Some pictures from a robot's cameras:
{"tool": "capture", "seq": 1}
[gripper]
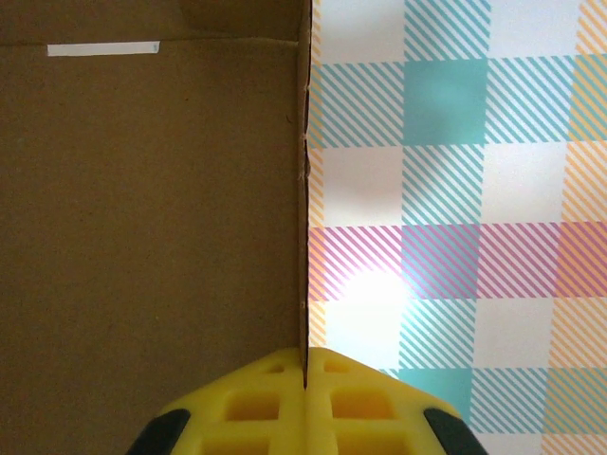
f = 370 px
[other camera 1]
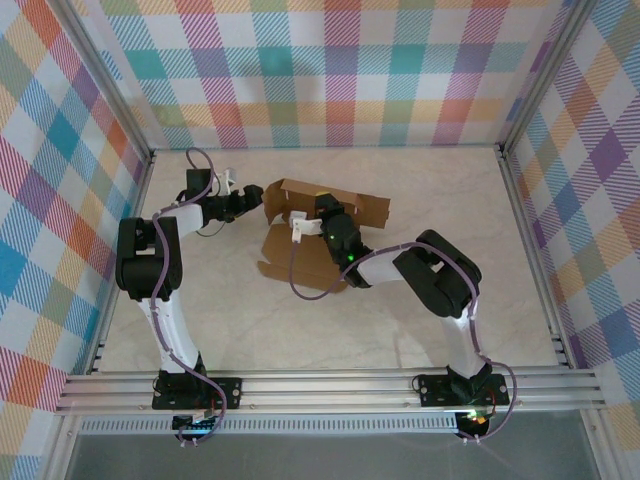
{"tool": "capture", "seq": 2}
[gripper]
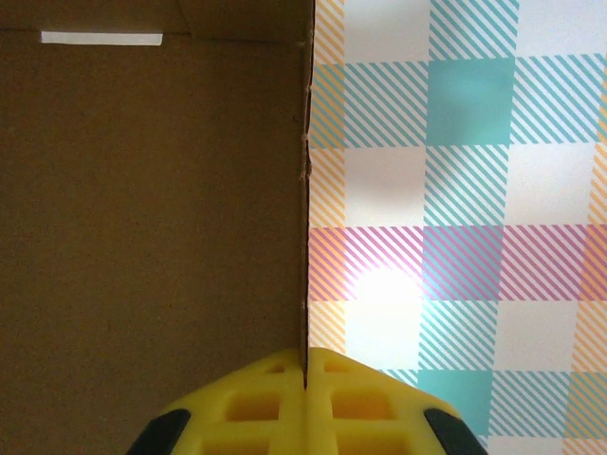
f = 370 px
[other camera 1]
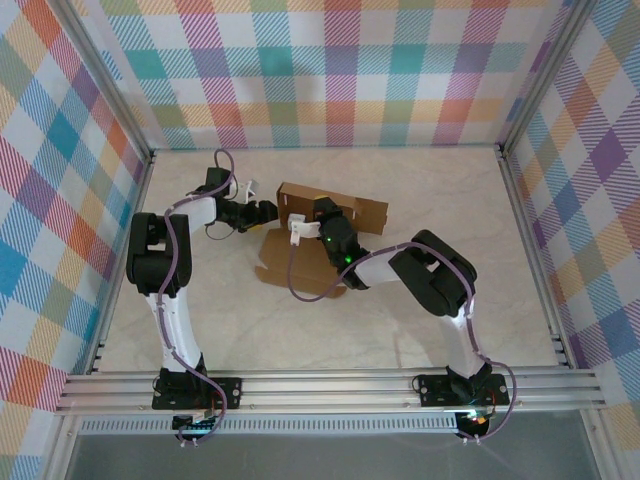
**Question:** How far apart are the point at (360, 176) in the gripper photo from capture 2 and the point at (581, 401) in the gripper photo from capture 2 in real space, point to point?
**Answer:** 0.378 m

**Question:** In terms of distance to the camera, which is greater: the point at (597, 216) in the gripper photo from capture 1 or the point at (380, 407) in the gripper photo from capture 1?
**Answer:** the point at (597, 216) in the gripper photo from capture 1

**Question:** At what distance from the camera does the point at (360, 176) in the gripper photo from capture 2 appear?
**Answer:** 0.411 m

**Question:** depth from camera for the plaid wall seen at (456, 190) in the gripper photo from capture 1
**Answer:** 0.410 m

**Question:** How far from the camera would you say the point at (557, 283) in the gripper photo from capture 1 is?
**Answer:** 0.424 m

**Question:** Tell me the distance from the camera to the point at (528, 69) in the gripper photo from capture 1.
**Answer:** 0.387 m

